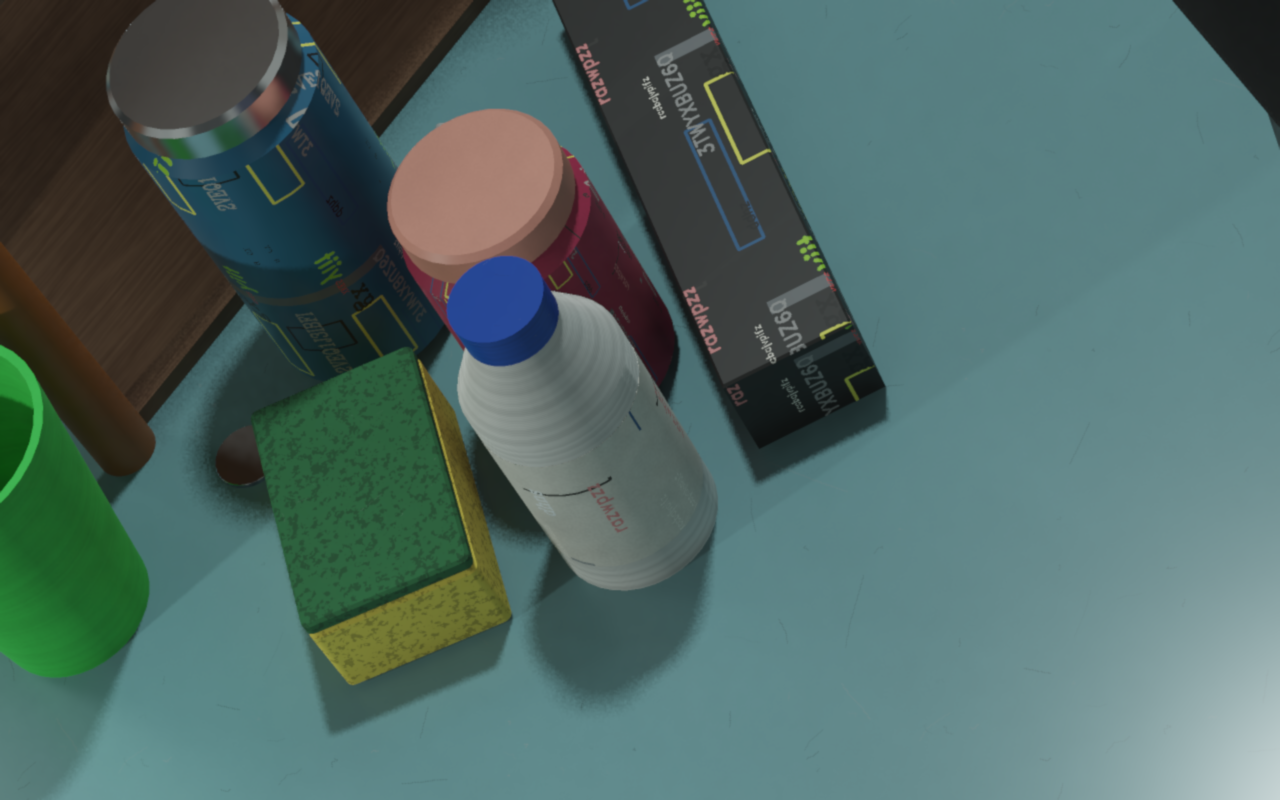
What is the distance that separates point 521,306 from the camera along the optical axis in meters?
1.27

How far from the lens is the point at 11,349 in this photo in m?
1.40

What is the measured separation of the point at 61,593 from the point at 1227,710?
0.37 m

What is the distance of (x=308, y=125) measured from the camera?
4.422 ft

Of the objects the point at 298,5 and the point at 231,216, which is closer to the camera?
the point at 231,216

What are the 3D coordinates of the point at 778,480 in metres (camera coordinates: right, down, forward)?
(0.043, 0.025, 1.367)

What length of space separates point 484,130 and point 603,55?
10.2 cm

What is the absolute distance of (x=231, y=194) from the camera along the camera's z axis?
135.1 cm

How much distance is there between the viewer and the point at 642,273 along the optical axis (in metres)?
1.38

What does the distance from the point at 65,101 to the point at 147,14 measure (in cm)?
19.3

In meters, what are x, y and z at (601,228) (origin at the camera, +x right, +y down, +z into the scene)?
(-0.012, -0.052, 1.347)

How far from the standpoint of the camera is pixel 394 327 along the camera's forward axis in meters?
1.42

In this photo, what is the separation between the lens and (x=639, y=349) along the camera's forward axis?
1.38 m

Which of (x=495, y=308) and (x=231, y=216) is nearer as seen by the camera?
(x=495, y=308)

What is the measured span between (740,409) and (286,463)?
14.5cm

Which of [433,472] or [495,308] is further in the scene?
[433,472]

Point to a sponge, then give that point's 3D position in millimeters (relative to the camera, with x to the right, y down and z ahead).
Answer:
(379, 517), at (-80, 36, 1361)

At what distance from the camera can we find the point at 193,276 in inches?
58.39

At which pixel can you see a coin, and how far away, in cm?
(240, 459), 144.1 cm
